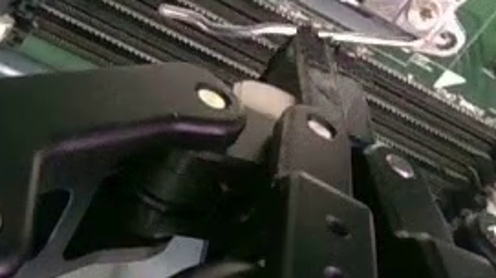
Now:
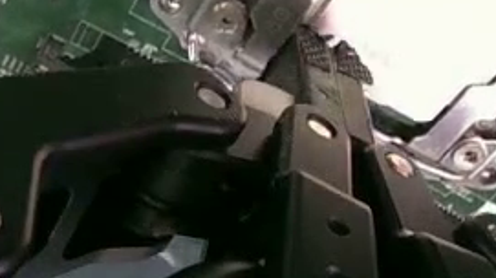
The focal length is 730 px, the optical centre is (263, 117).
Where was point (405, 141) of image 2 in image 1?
[359, 0]
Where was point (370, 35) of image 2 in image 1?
out of view
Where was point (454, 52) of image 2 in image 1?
out of view
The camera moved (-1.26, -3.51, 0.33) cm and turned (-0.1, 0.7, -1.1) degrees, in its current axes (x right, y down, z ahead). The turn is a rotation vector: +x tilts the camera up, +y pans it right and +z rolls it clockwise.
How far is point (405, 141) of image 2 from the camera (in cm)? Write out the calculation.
In image 1: (359, 0)
Lens distortion: small
Without the rotation = (359, 0) rotated by (0.1, -0.7, 1.1) degrees = (352, 1)
Parallax in y = 1 − 141 = -140 px
Pixels from centre = 1 − 117 = -116 px
Depth = (focal length × move down − pixels from centre × move ahead) ÷ parallax = (730 × (-3.51) − (-116) × 0.33) ÷ (-140) = (-2562.3 − (-38.28)) ÷ (-140) = -2524.02 ÷ (-140) = 18.0 cm
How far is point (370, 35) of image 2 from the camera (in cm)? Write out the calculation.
In image 1: out of view, so can't triangulate
Depth ≈ 16.0 cm
